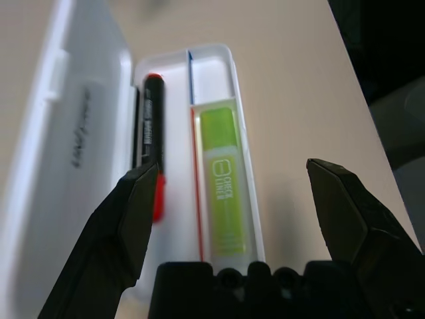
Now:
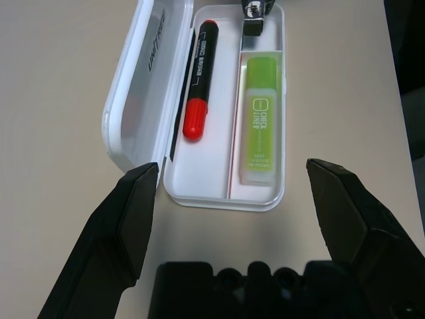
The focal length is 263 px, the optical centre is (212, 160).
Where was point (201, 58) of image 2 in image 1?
[148, 122]
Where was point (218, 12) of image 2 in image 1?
[161, 61]
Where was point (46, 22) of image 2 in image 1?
out of view
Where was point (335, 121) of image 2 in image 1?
hidden
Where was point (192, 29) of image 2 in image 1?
[134, 87]
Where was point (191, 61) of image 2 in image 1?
[138, 126]
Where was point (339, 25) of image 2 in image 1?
[293, 56]
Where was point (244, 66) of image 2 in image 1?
[198, 120]
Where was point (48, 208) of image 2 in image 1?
out of view
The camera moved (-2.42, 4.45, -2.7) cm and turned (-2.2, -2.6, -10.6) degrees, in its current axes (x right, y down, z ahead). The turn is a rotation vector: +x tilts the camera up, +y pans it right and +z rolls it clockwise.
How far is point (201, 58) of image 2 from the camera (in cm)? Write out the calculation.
Same point in image 1: (148, 122)
Lens distortion: small
With the camera's turn undone = (148, 122) rotated by (2.2, 2.6, 10.6) degrees = (169, 102)
Shift in y = 102 - 58 = 44 px
Pixels from centre = 102 - 160 = -58 px
Depth = (focal length * move down - pixels from centre * move ahead) / shift = (263 * 4.45 - (-58) * (-2.7)) / 44 = (1170.35 - 156.6) / 44 = 1013.75 / 44 = 23.0 cm
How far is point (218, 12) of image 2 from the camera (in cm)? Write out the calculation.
Same point in image 1: (161, 61)
Lens distortion: small
With the camera's turn undone = (161, 61) rotated by (2.2, 2.6, 10.6) degrees = (193, 43)
Shift in y = 43 - 12 = 31 px
Pixels from centre = 43 - 160 = -117 px
Depth = (focal length * move down - pixels from centre * move ahead) / shift = (263 * 4.45 - (-117) * (-2.7)) / 31 = (1170.35 - 315.9) / 31 = 854.45 / 31 = 27.6 cm
